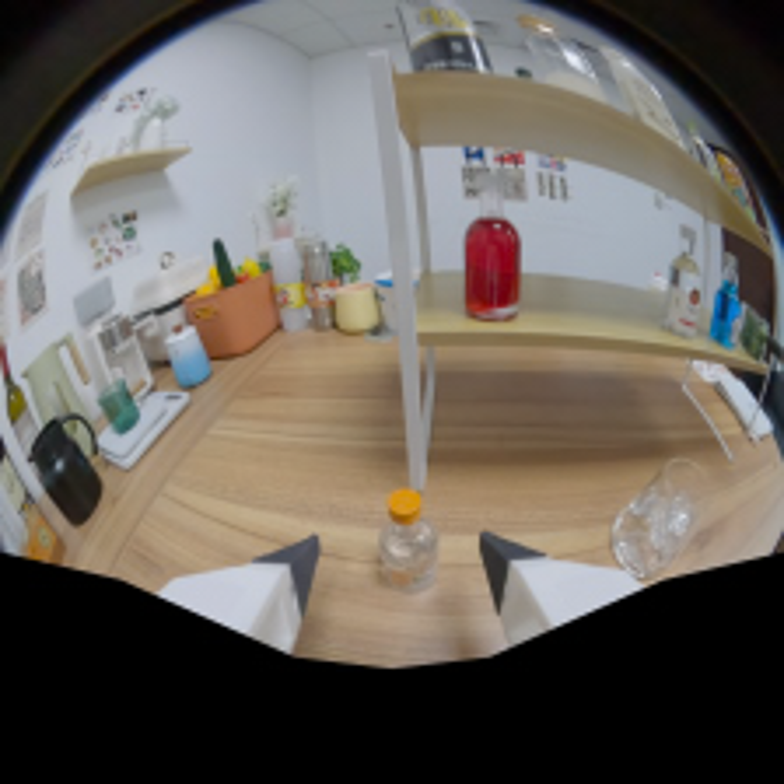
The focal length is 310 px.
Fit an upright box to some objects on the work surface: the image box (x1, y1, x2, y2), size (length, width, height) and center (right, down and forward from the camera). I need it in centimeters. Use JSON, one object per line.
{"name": "clear bottle with orange cap", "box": [378, 490, 438, 592], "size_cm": [3.6, 2.7, 9.9], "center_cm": [1.0, 10.4, 17.4]}

